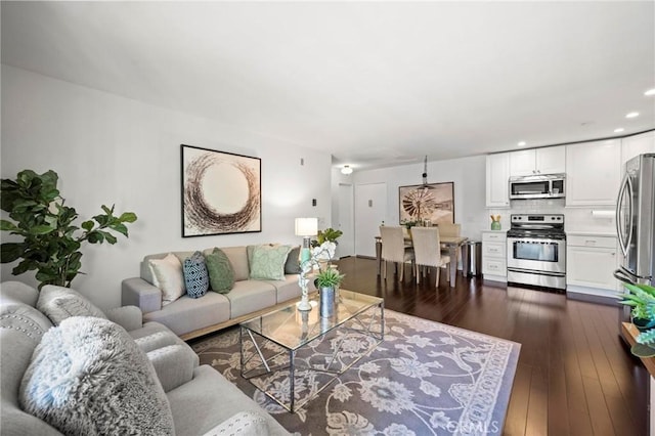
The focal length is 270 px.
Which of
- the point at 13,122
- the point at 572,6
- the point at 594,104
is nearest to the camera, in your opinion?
the point at 572,6

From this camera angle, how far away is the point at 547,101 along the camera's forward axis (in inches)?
110

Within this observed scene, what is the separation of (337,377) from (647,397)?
2.11m

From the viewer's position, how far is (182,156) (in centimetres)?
314

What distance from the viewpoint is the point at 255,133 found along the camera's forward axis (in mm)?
3893

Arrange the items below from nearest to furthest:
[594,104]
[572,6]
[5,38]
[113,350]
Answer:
[113,350] < [572,6] < [5,38] < [594,104]

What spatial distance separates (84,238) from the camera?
223 centimetres

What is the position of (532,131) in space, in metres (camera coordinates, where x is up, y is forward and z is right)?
(1.21, 3.82, 2.87)

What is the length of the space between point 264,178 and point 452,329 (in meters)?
3.08

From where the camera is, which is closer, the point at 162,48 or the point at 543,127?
the point at 162,48

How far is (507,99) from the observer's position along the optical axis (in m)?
2.76

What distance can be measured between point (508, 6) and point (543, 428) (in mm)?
2447

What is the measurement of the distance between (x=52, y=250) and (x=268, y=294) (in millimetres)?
1846

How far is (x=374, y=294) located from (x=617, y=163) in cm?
408

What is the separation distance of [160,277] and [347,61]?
250 centimetres

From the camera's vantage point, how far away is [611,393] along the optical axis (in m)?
1.92

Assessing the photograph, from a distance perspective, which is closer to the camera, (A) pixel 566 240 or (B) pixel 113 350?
(B) pixel 113 350

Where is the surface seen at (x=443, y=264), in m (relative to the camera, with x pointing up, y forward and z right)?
(-0.78, 4.55, 1.94)

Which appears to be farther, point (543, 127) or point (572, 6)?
point (543, 127)

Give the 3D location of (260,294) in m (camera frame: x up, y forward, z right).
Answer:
(-0.84, 3.01, -0.74)

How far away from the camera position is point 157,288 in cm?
248

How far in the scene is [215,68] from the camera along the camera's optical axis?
7.13ft

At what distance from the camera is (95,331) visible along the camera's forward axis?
0.91 m
